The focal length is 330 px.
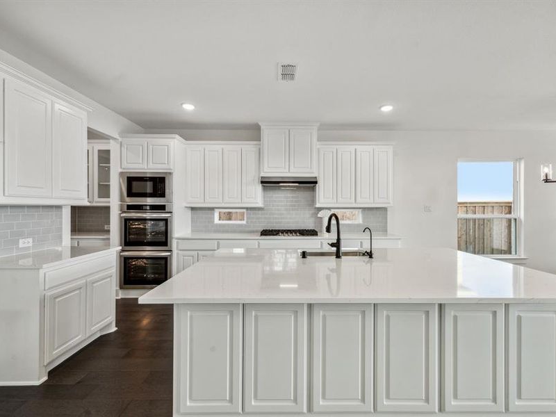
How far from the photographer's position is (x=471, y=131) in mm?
5308

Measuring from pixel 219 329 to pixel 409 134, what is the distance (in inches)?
187

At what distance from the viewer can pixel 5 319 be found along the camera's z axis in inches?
95.1

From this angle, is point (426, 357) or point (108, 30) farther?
point (108, 30)

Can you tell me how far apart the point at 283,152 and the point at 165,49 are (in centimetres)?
245

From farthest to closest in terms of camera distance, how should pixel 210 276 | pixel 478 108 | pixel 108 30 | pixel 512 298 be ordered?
1. pixel 478 108
2. pixel 108 30
3. pixel 210 276
4. pixel 512 298

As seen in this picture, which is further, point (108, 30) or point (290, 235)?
point (290, 235)

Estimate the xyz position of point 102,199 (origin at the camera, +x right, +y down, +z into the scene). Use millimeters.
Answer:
(-2696, -145, 5205)

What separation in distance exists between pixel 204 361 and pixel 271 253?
4.23ft

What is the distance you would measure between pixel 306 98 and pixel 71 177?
2.51 metres

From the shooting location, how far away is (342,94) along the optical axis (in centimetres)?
365

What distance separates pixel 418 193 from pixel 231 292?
14.9 ft

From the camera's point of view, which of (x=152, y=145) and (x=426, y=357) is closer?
(x=426, y=357)

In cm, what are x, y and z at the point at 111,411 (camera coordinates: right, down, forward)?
(-105, 128, 213)

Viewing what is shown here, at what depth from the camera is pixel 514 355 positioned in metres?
1.71

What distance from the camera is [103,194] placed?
5.25 metres

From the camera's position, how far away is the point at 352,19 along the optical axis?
2.16m

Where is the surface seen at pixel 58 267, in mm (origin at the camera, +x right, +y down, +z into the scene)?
(-1672, 447, 2587)

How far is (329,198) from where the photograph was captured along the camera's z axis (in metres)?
5.02

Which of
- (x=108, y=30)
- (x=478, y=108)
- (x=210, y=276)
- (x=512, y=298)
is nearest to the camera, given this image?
(x=512, y=298)

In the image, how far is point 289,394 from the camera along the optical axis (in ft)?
5.72

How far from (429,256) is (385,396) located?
1.42m

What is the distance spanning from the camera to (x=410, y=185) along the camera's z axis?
17.6 ft
